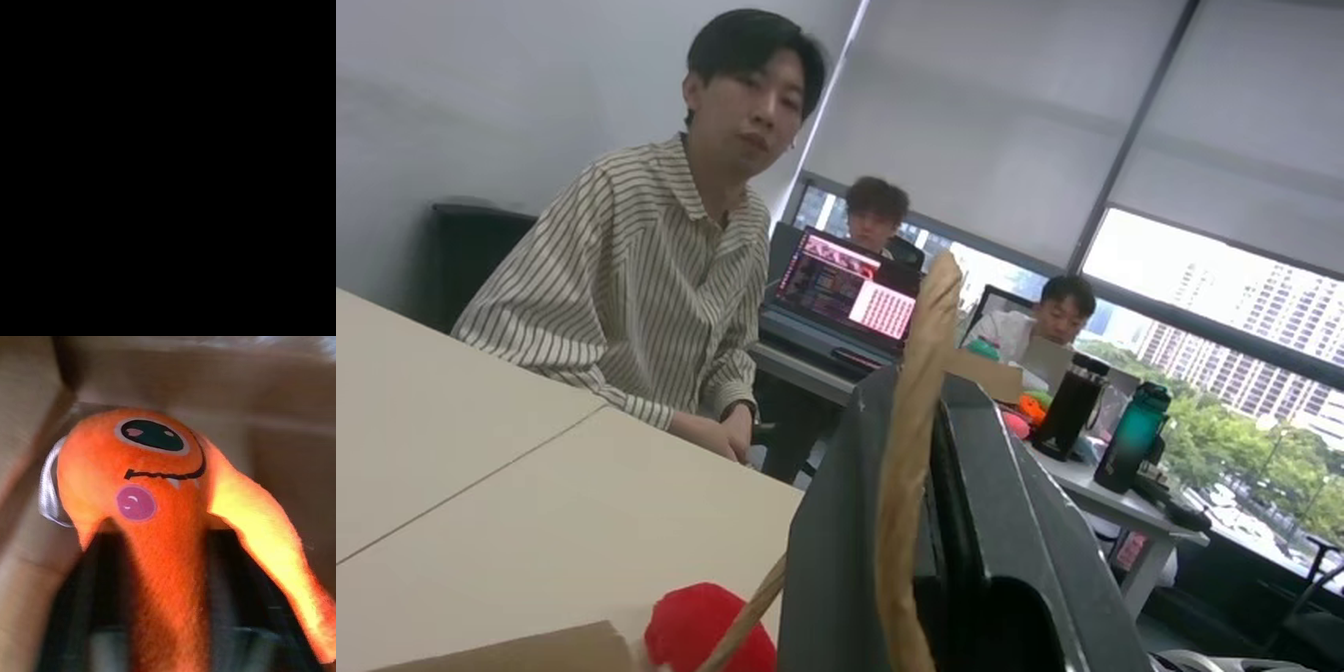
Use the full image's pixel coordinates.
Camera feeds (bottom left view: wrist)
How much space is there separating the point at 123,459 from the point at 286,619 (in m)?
0.057

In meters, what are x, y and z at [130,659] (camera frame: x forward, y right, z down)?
(0.066, -0.007, 0.031)

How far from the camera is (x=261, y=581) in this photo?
0.256 feet

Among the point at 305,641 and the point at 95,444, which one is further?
the point at 95,444

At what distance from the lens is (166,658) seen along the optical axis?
7.4cm

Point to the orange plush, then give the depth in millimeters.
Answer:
(165, 497), 86 millimeters

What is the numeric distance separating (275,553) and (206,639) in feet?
0.140

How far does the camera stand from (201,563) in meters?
0.081

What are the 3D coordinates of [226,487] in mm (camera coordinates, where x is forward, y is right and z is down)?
(106, 18, -5)

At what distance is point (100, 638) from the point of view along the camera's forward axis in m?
0.064

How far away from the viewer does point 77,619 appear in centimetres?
6.8

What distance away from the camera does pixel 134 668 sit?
0.072 m

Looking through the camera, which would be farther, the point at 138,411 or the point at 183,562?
the point at 138,411

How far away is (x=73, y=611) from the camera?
7.0cm

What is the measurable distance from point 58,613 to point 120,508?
0.029 meters

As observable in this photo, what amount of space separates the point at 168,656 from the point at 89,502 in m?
0.046

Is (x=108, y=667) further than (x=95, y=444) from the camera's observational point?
No

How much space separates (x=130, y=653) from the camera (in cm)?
6.5
